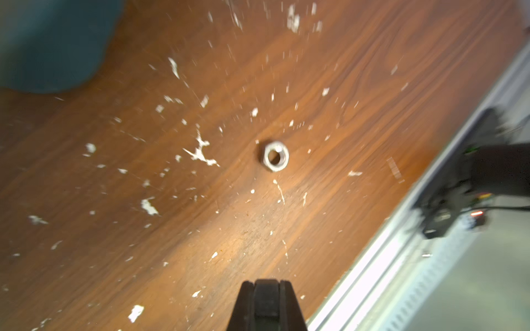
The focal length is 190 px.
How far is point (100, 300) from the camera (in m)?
0.143
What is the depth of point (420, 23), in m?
0.232
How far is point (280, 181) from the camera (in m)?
0.184
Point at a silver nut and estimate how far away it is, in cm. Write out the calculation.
Location: (277, 153)
Edges: (273, 171), (278, 141)
Size in pixels = √((278 − 273)² + (171 − 141)²) = 30 px
Real size ≈ 2.6 cm
Depth = focal length × real size ÷ size in pixels = 190 × 2.6 ÷ 30 = 16.5 cm
